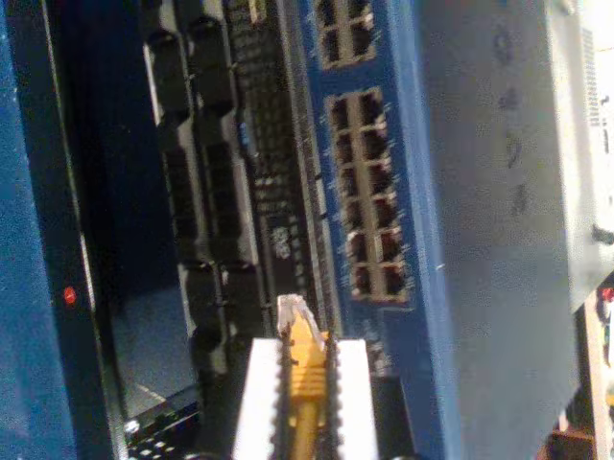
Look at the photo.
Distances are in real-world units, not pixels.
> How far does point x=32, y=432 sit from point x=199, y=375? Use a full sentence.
As the crow flies, point x=199, y=375 to point x=32, y=432 is 15.9 centimeters.
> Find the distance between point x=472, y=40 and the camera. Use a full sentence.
In this image, the depth of point x=472, y=40 is roughly 28.6 centimeters.
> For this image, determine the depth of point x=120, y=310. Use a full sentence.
In this image, the depth of point x=120, y=310 is roughly 40.9 centimeters.
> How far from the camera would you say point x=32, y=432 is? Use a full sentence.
The range from the camera to point x=32, y=432 is 37.6 centimeters.
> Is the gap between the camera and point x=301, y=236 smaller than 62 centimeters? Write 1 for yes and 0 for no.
1
